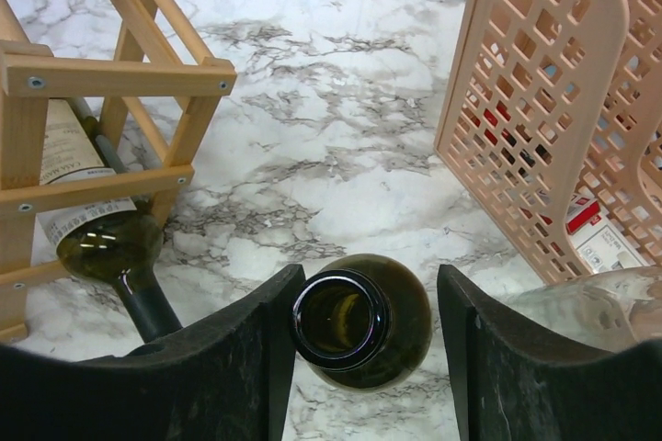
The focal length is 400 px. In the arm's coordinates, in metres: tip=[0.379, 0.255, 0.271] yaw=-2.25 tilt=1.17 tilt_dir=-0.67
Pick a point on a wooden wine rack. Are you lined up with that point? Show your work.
Wooden wine rack: pixel (39, 77)
Going straight down, the gripper lands at: (390, 319)
Error right in the image ≈ -0.169 m
Error up in the image ≈ 0.103 m
Image right, in the arm's axes = (cos(yaw), sin(yaw)) = (cos(-2.25), sin(-2.25)) = (-0.628, -0.778)
Image up, in the arm's axes = (-sin(yaw), cos(yaw)) = (0.778, -0.628)
Move = error right × image right + error up × image up = -0.169 × (-0.628, -0.778) + 0.103 × (0.778, -0.628) = (0.186, 0.067) m
New position = tip + move = (0.379, 0.255) + (0.186, 0.067) = (0.565, 0.322) m
Distance to move = √(0.186² + 0.067²) = 0.198 m
Lined up (within 0.02 m)? 0.198 ≥ 0.02, so no
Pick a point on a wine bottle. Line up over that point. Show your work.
Wine bottle: pixel (104, 234)
Going straight down, the gripper lands at: (390, 319)
Error right in the image ≈ -0.219 m
Error up in the image ≈ 0.057 m
Image right, in the arm's axes = (cos(yaw), sin(yaw)) = (cos(-2.25), sin(-2.25)) = (-0.628, -0.778)
Image up, in the arm's axes = (-sin(yaw), cos(yaw)) = (0.778, -0.628)
Move = error right × image right + error up × image up = -0.219 × (-0.628, -0.778) + 0.057 × (0.778, -0.628) = (0.182, 0.135) m
New position = tip + move = (0.379, 0.255) + (0.182, 0.135) = (0.561, 0.390) m
Distance to move = √(0.182² + 0.135²) = 0.227 m
Lined up to begin with (within 0.02 m)? 0.227 ≥ 0.02, so no
